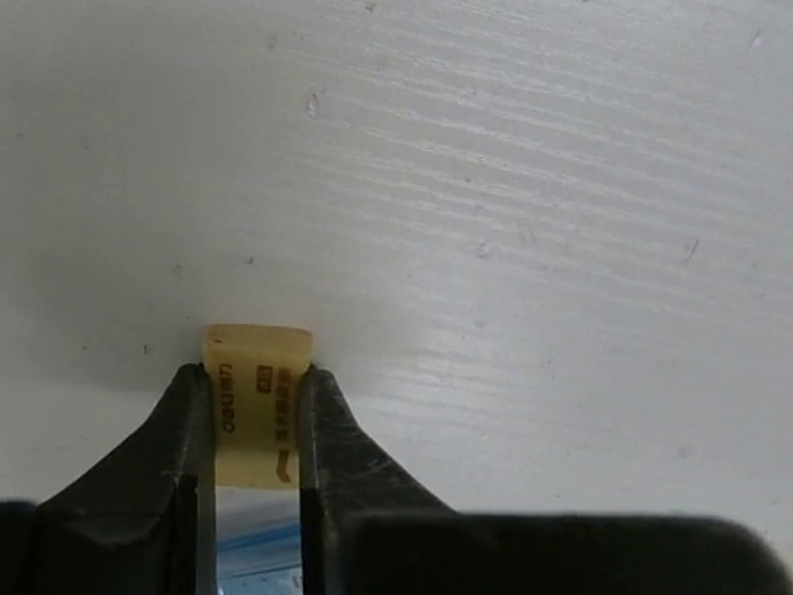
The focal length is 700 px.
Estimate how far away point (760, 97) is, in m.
0.126
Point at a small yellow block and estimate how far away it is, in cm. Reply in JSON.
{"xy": [253, 362], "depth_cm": 13.8}
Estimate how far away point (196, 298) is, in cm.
14.3
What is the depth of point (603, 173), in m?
0.132
